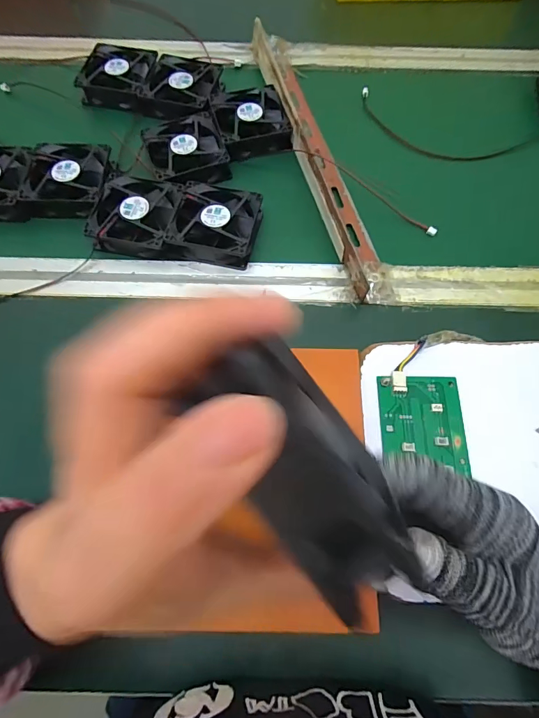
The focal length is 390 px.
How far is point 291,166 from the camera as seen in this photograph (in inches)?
17.46

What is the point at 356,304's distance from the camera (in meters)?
0.372

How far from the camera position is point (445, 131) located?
18.86 inches

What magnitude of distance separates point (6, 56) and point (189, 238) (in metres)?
0.396

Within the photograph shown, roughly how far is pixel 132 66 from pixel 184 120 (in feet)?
0.381

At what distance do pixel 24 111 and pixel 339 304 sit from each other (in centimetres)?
44.5

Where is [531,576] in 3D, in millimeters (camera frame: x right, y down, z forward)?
(114, 94, 171)

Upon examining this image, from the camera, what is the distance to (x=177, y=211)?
386mm

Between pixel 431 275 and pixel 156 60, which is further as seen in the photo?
pixel 156 60

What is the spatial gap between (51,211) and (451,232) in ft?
1.531

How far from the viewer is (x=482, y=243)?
1.598ft

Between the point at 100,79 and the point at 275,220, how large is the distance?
0.266m

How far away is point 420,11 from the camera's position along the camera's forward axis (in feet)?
1.949

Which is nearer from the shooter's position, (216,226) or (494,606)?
(494,606)

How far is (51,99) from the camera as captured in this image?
0.477 metres

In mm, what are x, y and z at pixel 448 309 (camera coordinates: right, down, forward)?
(169, -48, 370)

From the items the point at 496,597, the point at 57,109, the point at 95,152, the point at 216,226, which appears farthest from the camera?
the point at 57,109

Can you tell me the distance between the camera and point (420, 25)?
2.011ft

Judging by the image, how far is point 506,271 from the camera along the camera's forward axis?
0.380m

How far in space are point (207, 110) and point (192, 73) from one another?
2.63 inches

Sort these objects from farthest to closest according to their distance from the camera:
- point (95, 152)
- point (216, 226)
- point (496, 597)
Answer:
point (95, 152)
point (216, 226)
point (496, 597)

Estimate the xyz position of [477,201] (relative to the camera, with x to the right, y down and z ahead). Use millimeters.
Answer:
(254, -193, 474)

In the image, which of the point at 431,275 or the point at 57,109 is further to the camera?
the point at 57,109
